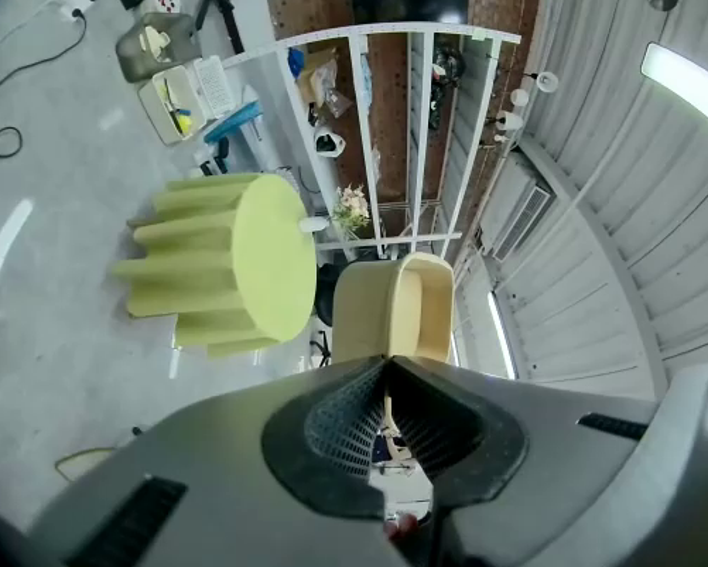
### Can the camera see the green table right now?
Yep.

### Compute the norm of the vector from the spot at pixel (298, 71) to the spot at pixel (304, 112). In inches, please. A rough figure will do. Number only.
12

